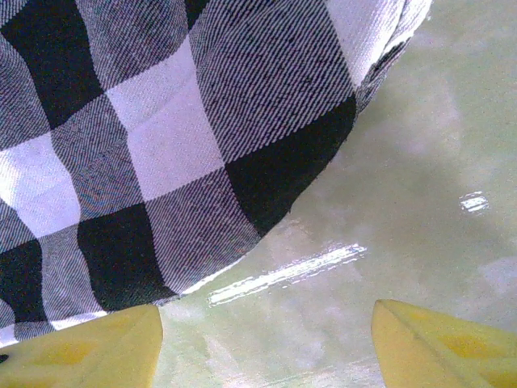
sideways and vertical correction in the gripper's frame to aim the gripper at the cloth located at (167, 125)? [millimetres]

left by 32, up by 50

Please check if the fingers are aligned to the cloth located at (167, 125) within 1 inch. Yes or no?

No.

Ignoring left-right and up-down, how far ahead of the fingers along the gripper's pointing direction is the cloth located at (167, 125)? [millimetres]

33

